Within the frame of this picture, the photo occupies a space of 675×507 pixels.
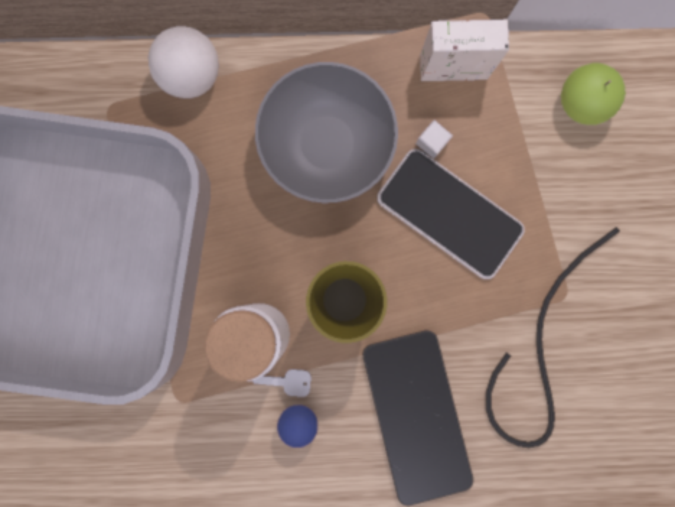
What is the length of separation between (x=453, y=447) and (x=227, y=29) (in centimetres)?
116.6

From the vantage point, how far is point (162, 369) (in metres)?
0.549

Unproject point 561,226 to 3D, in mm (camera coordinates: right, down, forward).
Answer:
(231, -28, 614)

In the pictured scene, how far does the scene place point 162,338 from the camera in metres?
0.601

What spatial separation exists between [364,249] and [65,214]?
30.2 cm

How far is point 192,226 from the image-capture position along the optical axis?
55.7 cm

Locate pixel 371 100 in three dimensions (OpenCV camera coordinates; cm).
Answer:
(3.4, -15.2, 59.3)

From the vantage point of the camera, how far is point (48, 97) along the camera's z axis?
61.9cm

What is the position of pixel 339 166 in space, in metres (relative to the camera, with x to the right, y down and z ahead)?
(0.002, -0.088, 0.611)

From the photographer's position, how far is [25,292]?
23.76 inches

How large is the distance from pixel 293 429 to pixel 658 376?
0.371 m

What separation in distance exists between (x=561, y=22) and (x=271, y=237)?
1184mm

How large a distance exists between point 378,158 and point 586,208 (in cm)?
22.3

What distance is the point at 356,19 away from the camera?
1.389m

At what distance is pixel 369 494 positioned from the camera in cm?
59.7

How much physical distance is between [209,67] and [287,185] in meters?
0.135

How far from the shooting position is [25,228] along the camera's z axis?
0.607 m

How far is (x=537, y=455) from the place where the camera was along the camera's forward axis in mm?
600
